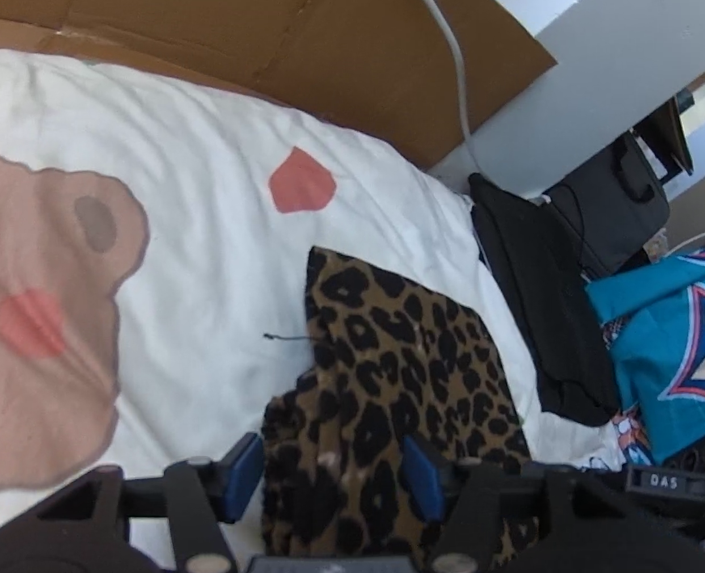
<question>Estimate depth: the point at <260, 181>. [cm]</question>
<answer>approx. 27.2cm</answer>
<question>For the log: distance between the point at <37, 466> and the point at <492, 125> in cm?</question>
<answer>approx. 52.0cm</answer>
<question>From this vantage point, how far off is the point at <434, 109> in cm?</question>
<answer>approx. 40.4cm</answer>
